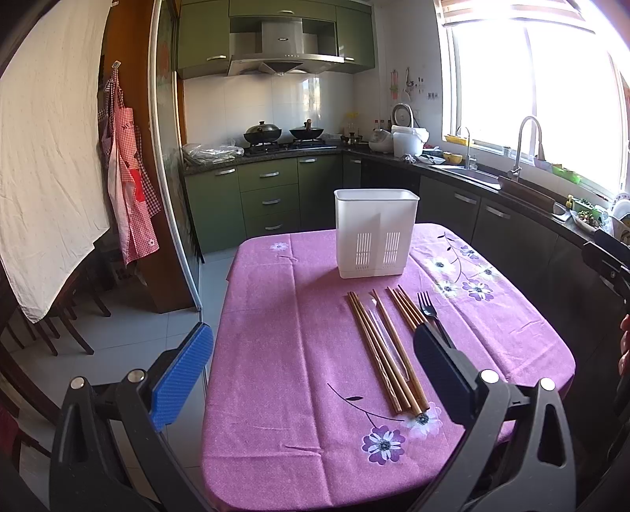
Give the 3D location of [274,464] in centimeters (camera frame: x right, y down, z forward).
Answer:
(-3.9, 21.4, 18.1)

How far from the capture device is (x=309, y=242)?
59.4cm

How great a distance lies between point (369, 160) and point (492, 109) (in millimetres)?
1039

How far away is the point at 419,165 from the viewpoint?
1.194 meters

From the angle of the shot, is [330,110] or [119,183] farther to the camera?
[330,110]

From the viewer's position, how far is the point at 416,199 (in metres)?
0.378

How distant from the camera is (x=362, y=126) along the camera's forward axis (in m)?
2.195

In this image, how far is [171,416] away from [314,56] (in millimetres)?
2196

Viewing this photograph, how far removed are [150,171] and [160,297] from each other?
0.777 meters

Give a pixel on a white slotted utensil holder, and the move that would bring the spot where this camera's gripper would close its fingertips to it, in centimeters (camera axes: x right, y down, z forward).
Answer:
[374,232], offset (10.8, -7.8, 27.7)

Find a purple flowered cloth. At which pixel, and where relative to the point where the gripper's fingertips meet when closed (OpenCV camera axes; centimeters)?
[284, 355], offset (-3.8, 9.9, 18.4)

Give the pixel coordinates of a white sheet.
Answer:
(43,158)

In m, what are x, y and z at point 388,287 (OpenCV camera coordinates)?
(0.140, 0.053, 0.428)

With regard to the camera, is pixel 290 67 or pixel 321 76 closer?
pixel 290 67

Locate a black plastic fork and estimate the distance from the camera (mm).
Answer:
[427, 305], 378 mm

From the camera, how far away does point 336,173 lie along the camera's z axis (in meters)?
1.947

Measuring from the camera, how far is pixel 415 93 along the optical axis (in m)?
1.533

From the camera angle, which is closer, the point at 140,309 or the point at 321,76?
the point at 140,309

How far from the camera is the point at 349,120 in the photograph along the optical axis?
2.250 m

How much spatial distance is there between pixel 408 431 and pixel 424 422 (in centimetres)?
2.4

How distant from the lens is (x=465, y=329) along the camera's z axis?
324 mm
